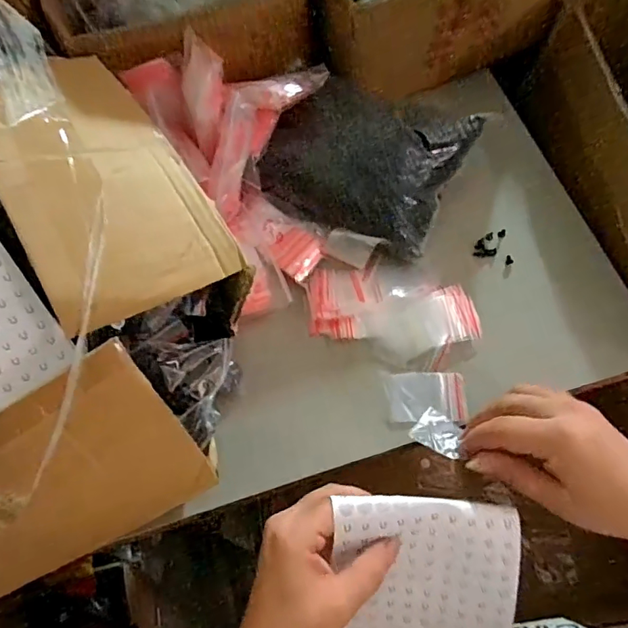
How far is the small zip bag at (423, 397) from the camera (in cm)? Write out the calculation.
Opposite edges: (386, 397), (465, 397)
Real size ≈ 6.5 cm
Size in the image = 465 - 386 = 79 px
Focal length ≈ 480 px
Distance from the camera = focal length × real size / size in the image = 480 × 6.5 / 79 = 39.5 cm
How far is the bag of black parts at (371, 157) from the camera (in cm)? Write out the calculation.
Opposite edges: (281, 112), (449, 181)
Real size ≈ 16.5 cm
Size in the image = √((449 - 281)² + (181 - 112)²) = 182 px
Distance from the camera = focal length × real size / size in the image = 480 × 16.5 / 182 = 43.5 cm
